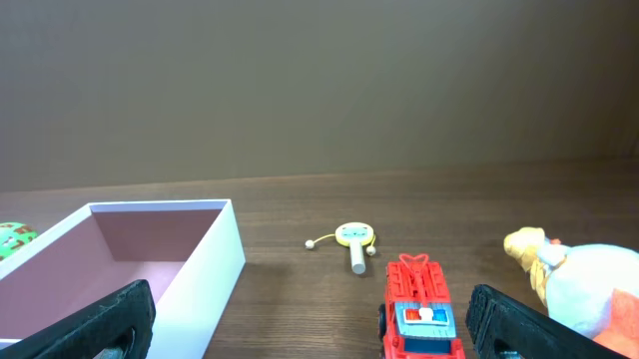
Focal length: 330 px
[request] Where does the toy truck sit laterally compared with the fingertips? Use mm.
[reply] 68 millimetres right
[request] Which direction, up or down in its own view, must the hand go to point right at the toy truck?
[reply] Down
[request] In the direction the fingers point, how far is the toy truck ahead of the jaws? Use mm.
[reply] 83 millimetres
